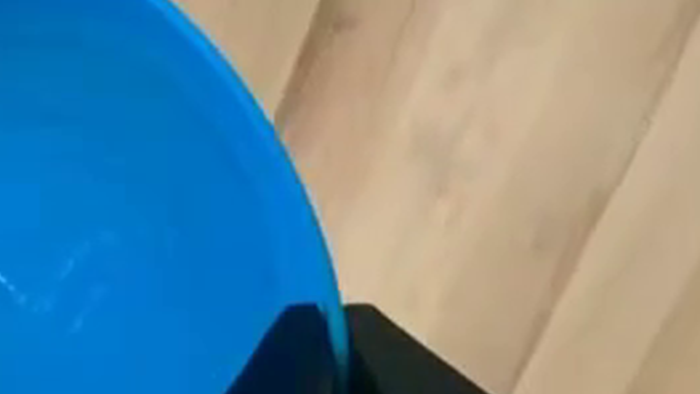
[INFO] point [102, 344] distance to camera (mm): 142
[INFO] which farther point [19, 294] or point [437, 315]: point [437, 315]
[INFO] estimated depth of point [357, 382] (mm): 87
